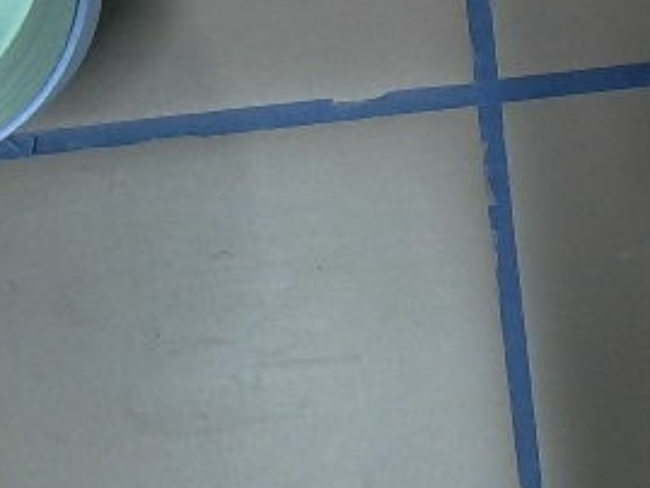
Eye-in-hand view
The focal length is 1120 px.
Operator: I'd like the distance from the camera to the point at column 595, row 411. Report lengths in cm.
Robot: Roughly 47.1cm.
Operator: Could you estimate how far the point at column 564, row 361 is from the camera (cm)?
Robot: The point at column 564, row 361 sits about 47.0cm away.
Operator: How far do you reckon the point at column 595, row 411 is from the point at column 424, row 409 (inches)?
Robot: Around 2.9in, point to point.
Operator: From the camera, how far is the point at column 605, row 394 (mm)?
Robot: The camera is 469mm from the point at column 605, row 394.
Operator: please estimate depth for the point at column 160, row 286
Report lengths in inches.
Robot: It's roughly 19.3in from the lens.
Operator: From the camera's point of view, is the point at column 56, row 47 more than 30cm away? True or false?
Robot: true
